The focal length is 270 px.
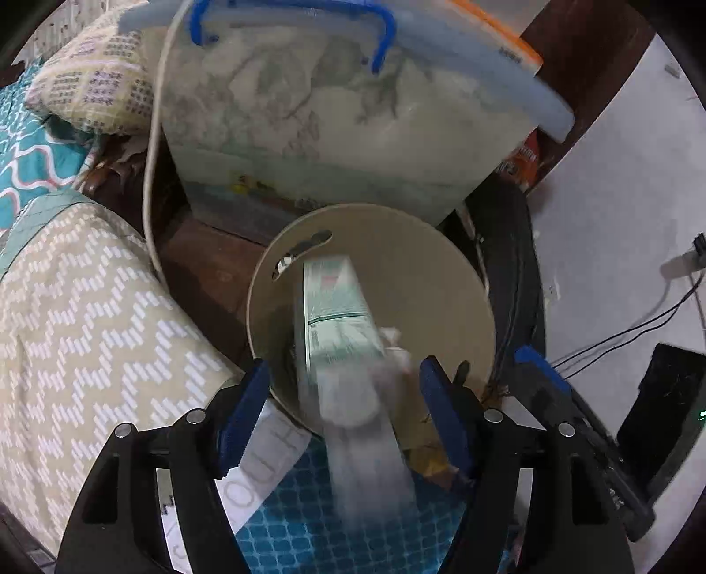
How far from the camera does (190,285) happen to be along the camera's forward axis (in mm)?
400

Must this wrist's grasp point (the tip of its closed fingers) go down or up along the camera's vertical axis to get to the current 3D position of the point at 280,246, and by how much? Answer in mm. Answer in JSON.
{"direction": "up", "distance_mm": 77}

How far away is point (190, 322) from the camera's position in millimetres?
165

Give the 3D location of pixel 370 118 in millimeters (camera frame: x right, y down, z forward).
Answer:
(21, -151, 192)

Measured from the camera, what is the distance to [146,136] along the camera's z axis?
0.898 feet

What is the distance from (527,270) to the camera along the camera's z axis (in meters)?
0.581

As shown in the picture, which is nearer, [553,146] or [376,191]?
[376,191]

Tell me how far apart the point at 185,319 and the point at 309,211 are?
8.28 inches

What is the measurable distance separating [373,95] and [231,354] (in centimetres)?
38.1

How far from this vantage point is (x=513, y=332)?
20.70 inches

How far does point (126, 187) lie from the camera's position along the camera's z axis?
27.0cm

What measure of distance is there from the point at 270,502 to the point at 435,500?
4.21 inches

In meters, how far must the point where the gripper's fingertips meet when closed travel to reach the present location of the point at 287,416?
0.052

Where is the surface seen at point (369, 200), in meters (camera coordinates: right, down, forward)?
(0.026, -0.105, 0.281)

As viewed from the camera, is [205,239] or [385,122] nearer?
[385,122]

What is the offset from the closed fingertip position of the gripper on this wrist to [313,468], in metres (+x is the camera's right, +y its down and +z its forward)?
(-0.018, 0.062, 0.001)

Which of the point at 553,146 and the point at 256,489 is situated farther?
the point at 553,146

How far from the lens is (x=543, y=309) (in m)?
0.600

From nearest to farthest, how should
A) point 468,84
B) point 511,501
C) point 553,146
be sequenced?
1. point 511,501
2. point 468,84
3. point 553,146

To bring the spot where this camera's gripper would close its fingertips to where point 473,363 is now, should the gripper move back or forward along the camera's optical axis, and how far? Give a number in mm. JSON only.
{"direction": "forward", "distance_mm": 98}

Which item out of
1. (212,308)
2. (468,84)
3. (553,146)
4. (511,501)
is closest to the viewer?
(511,501)

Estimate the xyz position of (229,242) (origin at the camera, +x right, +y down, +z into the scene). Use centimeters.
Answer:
(-20.4, -9.6, 43.7)

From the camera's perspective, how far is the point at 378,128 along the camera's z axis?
0.657 ft

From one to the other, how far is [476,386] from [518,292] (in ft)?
1.456

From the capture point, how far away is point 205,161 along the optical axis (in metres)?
0.277

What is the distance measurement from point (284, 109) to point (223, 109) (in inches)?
2.77

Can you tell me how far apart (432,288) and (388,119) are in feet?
0.577
